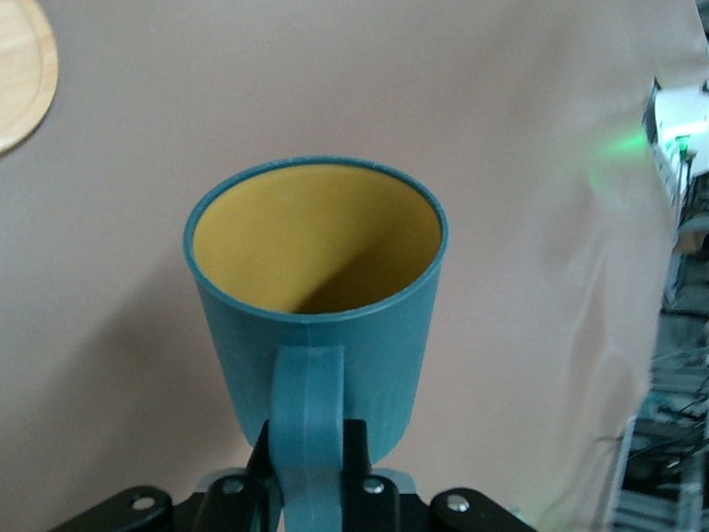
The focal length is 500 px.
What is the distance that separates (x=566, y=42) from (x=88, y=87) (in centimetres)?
76.1

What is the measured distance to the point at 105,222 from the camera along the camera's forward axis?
1.012ft

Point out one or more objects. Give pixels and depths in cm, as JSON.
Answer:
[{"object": "cup", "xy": [316, 286], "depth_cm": 21.4}]

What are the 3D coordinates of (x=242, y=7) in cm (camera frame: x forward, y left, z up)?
(39.3, 9.0, 20.9)

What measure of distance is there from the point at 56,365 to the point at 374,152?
0.32 meters

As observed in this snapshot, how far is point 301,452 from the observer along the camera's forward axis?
122mm

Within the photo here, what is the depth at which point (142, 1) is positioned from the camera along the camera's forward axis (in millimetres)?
338

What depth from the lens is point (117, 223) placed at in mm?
314

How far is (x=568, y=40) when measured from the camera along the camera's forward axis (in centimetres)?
81.2

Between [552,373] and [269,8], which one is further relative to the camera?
[552,373]

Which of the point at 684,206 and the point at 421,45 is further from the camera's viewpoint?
the point at 684,206

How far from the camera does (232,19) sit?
38.5cm

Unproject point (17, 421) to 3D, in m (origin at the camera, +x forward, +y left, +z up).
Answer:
(0.269, 0.187, -0.086)

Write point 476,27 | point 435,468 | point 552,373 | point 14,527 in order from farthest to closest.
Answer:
point 552,373, point 476,27, point 435,468, point 14,527

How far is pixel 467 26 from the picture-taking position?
61.1 centimetres

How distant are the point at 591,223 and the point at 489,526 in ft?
2.60

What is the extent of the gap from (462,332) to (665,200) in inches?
31.22

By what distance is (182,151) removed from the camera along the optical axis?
0.35 meters
